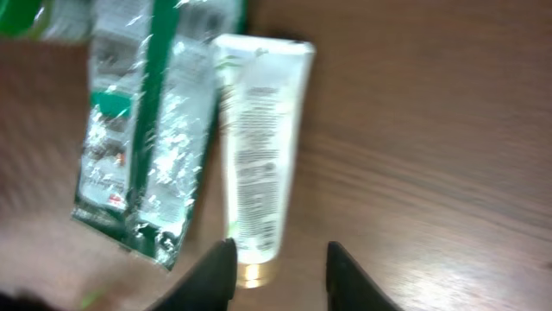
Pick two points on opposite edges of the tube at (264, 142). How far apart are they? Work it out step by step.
Real span ≈ 22.0 cm
Edge pixels: (264, 38), (264, 283)
Span in pixels = 283 − 38 = 245 px
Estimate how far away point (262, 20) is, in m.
0.237
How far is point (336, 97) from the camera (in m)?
0.238
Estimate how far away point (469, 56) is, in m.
0.208
